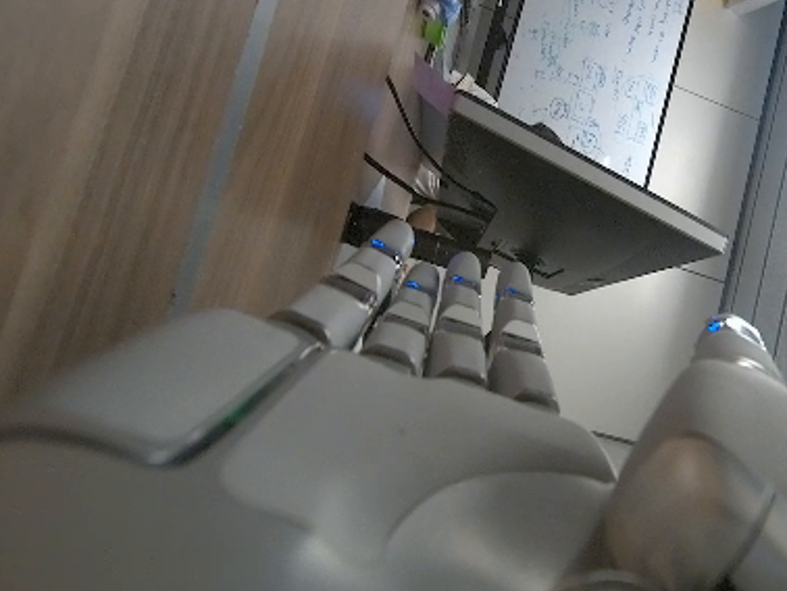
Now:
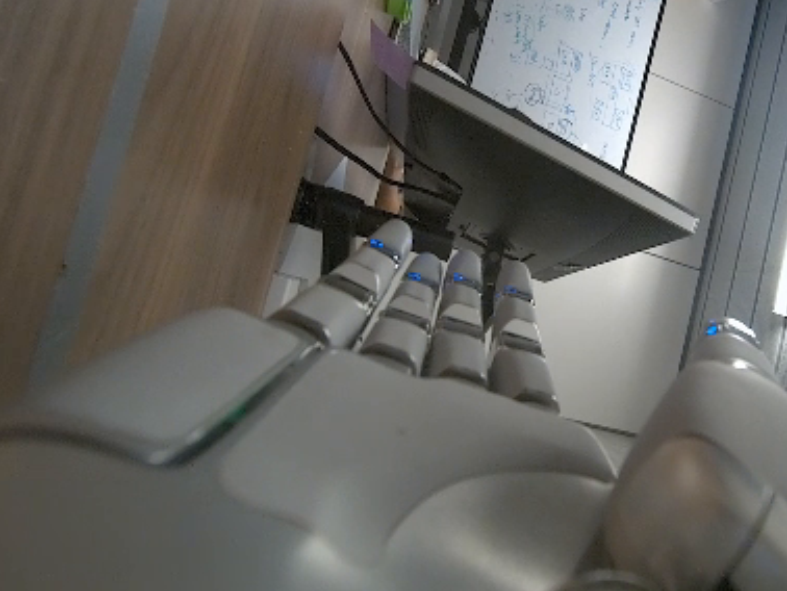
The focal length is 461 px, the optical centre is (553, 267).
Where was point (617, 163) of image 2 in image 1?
[638, 177]
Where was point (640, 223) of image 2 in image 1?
[667, 240]
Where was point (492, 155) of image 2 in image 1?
[527, 176]
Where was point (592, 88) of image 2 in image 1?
[617, 102]
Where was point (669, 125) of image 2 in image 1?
[693, 139]
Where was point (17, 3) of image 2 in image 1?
[159, 74]
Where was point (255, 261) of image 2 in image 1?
[311, 280]
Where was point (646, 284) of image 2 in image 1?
[670, 296]
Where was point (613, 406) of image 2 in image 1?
[636, 419]
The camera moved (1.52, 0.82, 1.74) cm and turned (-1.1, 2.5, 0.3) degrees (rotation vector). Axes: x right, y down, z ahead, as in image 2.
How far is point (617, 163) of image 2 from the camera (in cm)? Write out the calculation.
In image 1: (638, 177)
Lens distortion: small, but non-square pixels can throw off triangulation
Estimated depth ≈ 212.8 cm
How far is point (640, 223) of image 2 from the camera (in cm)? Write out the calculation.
In image 1: (667, 240)
Lens distortion: small
Without the rotation = (667, 240) rotated by (1.1, -2.5, -0.3) degrees = (646, 231)
Shift in y = 231 - 223 = 8 px, too small to triangulate
Estimated depth ≈ 59.3 cm
